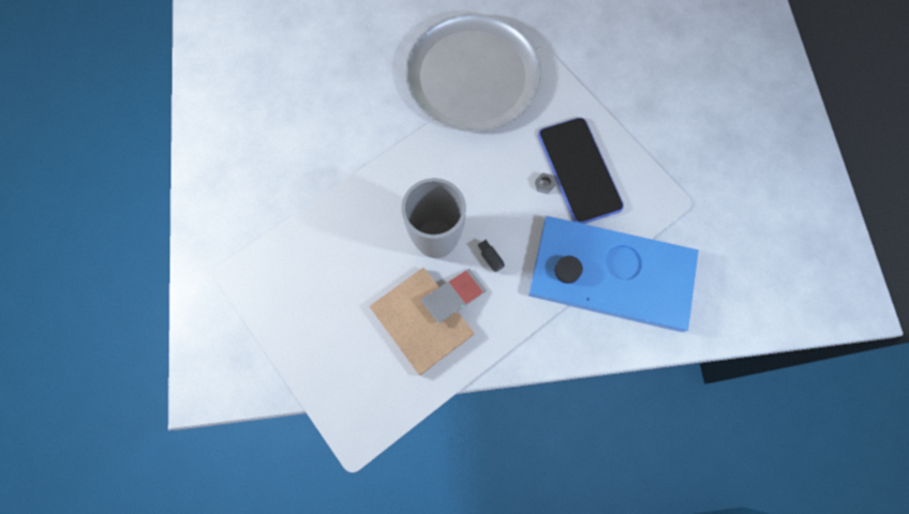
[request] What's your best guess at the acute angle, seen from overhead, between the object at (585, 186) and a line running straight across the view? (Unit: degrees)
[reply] 71 deg
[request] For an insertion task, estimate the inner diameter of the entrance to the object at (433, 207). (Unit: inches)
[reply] 2.8 inches
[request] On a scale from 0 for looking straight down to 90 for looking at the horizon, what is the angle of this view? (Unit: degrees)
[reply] 17 deg
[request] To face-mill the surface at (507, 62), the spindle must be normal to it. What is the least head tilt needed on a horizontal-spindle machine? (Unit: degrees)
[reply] 90 deg
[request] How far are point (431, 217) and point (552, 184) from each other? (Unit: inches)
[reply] 7.2 inches
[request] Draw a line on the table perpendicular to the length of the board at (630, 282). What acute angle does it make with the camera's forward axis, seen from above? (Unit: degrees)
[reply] 14 deg
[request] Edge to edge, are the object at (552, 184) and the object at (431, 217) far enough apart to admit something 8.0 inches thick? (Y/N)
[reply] N
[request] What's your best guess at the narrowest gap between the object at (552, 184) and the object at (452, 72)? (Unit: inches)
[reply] 3.6 inches
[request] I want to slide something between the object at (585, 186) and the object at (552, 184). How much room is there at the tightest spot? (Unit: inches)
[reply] 0.2 inches
